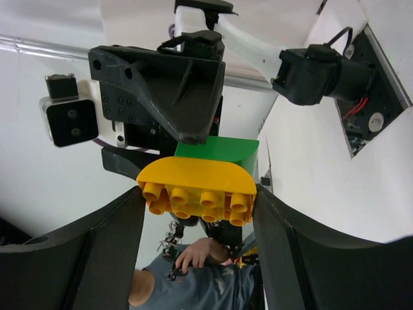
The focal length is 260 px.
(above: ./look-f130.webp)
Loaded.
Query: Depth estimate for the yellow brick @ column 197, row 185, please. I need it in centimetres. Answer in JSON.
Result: {"value_cm": 13.1}
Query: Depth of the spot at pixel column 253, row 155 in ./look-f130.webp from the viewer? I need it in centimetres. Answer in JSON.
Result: {"value_cm": 15.0}
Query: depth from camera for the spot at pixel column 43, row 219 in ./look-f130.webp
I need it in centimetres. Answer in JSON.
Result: {"value_cm": 169.2}
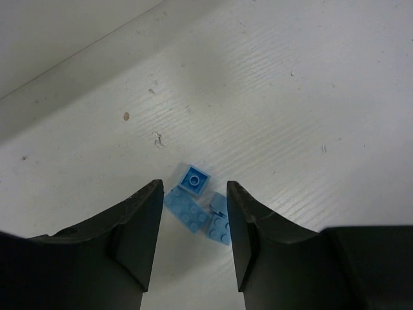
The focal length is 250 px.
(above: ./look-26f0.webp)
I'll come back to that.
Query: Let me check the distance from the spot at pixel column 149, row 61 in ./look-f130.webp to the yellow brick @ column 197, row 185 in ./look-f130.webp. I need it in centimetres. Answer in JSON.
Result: {"value_cm": 10.9}
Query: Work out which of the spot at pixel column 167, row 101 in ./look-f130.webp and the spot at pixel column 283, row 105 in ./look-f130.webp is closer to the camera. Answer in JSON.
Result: {"value": "spot at pixel column 167, row 101 in ./look-f130.webp"}
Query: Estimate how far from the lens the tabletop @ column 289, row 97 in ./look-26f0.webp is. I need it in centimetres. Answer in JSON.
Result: {"value_cm": 18.5}
